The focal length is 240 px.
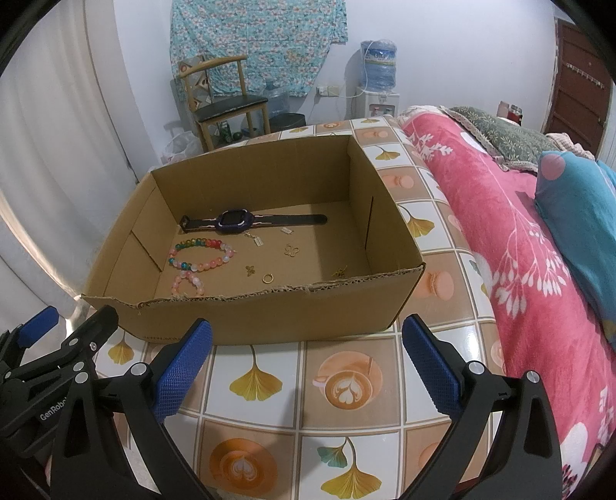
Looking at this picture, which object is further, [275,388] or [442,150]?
[442,150]

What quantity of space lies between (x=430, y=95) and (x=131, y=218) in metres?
2.058

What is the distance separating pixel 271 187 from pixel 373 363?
0.263 m

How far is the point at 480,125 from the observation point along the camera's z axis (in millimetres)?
412

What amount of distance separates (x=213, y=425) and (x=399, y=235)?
24.4 cm

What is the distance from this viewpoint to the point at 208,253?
309mm

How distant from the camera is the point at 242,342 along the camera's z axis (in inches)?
8.60

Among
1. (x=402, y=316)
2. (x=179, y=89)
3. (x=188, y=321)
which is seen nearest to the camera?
(x=188, y=321)

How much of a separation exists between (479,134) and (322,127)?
1.366 ft

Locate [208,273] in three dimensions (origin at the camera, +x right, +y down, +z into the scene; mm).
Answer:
(-126, 24, 289)

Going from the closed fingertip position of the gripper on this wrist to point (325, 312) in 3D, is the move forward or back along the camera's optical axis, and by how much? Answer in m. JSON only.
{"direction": "forward", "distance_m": 0.045}

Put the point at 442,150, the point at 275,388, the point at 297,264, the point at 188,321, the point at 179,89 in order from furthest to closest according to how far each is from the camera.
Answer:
1. the point at 179,89
2. the point at 442,150
3. the point at 297,264
4. the point at 275,388
5. the point at 188,321

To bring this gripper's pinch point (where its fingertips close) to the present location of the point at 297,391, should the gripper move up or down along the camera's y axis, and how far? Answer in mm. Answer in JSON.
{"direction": "down", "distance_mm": 92}

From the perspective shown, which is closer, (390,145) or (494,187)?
(494,187)

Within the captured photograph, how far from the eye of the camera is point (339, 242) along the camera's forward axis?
0.306 meters

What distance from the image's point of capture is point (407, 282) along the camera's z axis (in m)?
0.152

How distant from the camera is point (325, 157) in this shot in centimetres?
29.8

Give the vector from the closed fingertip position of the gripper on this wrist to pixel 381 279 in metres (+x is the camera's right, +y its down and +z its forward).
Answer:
(0.047, -0.021, 0.015)

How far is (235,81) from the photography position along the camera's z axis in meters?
1.387

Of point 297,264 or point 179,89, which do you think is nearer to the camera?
point 297,264

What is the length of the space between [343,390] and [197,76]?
73.75 inches

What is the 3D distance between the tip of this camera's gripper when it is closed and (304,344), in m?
0.110

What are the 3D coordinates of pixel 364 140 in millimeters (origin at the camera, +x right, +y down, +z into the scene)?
(130, -251, 470)

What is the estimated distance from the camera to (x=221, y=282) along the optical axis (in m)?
0.278

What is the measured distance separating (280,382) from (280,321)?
7.4 centimetres

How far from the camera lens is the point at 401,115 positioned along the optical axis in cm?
58.1

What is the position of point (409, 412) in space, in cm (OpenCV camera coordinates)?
(9.8, 14.7, 16.9)
